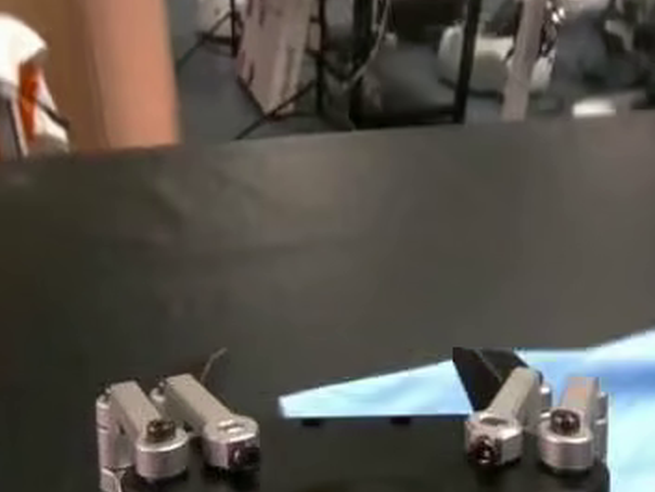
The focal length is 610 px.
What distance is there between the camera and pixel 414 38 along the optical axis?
3.842m

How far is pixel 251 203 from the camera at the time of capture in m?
0.511

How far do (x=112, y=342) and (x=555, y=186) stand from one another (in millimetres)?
399

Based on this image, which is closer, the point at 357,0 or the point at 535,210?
the point at 535,210

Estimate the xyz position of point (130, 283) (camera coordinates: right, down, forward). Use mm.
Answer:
(-136, 25, 420)

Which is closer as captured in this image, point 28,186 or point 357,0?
point 28,186

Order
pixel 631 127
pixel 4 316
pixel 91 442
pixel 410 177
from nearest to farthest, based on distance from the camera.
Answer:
pixel 91 442 < pixel 4 316 < pixel 410 177 < pixel 631 127

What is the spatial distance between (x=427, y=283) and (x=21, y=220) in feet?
1.050

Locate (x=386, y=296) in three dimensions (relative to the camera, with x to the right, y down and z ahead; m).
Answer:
(0.040, 0.034, 0.419)

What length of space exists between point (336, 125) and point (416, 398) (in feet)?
7.446

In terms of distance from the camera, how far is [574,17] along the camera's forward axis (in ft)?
6.548

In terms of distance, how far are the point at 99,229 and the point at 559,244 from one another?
35.9 centimetres

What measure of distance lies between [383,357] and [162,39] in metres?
1.233

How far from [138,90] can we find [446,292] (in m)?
1.364

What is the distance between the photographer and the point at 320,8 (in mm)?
2222

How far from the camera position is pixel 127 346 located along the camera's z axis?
0.371 metres

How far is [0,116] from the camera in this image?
3.382 ft

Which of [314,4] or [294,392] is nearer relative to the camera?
[294,392]

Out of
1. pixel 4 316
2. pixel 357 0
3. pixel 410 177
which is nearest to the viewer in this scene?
pixel 4 316

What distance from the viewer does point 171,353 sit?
368mm

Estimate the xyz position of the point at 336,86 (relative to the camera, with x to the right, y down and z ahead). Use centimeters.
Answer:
(3.7, -64.7, 244.0)

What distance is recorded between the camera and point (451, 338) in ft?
1.269

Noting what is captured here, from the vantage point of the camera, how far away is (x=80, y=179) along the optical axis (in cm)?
53.3
